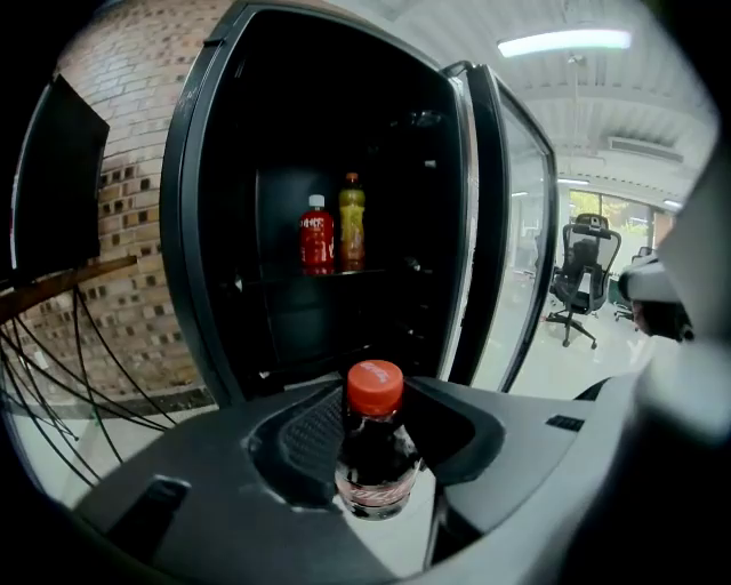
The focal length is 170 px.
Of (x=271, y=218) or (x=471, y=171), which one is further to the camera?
(x=271, y=218)

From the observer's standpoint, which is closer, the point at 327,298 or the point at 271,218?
the point at 271,218

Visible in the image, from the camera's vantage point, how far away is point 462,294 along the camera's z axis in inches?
10.91

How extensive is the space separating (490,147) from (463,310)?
0.270 m

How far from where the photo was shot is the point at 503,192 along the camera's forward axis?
0.611ft

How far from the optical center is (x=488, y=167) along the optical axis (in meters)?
0.191

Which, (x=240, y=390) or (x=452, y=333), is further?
(x=452, y=333)

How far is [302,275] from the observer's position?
244 mm

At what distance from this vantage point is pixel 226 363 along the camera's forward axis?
0.134 m

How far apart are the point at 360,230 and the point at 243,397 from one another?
38.1 centimetres

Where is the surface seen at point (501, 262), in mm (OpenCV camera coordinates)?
(198, -41, 213)

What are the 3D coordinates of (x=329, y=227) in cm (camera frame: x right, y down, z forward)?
(-7.4, -12.5, 32.8)

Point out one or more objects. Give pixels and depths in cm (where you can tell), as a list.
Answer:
- red bottle (318, 237): 31.6 cm
- yellow bottle (352, 223): 38.6 cm
- fridge (202, 230)

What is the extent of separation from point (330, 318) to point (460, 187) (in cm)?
47.3

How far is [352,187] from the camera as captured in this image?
37.1 cm

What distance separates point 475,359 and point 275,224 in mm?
516

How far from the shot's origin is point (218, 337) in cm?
12.5

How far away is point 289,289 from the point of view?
0.450 m
